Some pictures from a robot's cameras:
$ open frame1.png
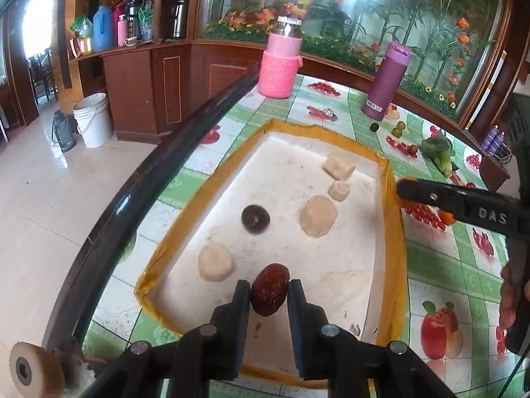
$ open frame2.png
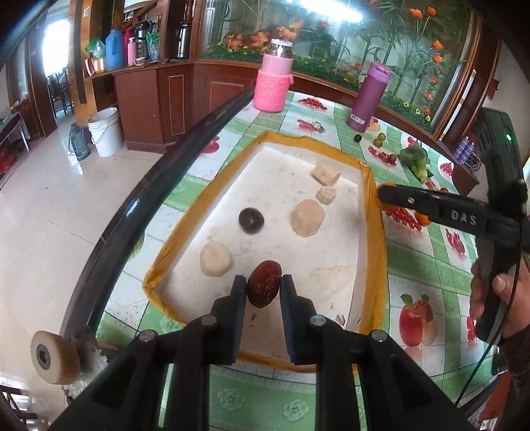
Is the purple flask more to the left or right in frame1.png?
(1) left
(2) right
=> (2)
